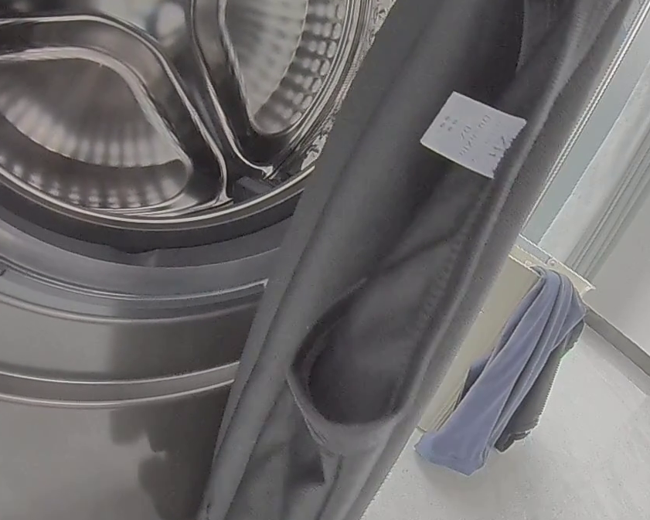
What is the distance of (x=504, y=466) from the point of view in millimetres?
637

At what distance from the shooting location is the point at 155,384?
0.23 meters

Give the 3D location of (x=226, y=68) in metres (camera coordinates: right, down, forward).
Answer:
(-0.111, -0.217, 0.441)

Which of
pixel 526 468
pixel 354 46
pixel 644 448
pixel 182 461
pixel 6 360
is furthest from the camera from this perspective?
pixel 644 448

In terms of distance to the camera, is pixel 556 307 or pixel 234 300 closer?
pixel 234 300

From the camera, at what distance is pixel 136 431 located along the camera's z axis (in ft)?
0.78

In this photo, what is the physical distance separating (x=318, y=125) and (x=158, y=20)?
0.23m

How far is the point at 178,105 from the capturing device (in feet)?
1.42

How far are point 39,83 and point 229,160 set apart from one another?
0.23 m

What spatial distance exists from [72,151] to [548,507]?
2.934ft

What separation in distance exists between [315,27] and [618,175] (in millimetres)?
1639

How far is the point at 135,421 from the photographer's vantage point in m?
0.23

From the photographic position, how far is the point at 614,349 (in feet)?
6.12

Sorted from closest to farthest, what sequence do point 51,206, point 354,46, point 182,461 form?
point 51,206 < point 182,461 < point 354,46

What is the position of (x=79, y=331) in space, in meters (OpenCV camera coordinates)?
(-0.131, 0.033, 0.195)

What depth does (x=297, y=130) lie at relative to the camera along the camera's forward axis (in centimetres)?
53.7

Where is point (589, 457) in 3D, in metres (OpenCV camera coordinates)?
(0.653, 0.464, 0.773)

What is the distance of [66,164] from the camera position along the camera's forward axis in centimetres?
39.7

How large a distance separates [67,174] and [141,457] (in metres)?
0.31

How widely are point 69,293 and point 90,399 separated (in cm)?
7.1

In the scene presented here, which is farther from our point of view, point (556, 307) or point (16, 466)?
point (556, 307)

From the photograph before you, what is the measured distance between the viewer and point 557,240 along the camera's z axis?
1.67 meters

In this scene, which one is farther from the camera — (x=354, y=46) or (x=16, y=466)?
(x=354, y=46)
